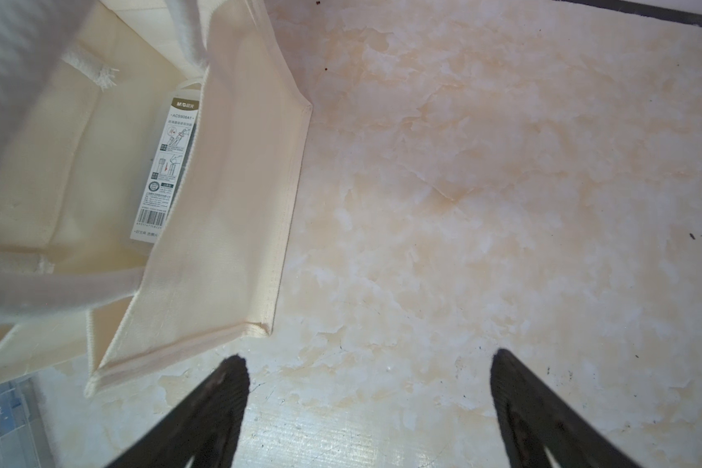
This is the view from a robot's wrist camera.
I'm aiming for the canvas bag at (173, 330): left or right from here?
left

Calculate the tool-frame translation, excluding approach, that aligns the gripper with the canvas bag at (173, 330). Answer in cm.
left: 12.1, down: 4.7

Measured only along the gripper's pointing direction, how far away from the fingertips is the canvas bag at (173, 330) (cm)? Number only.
5.9

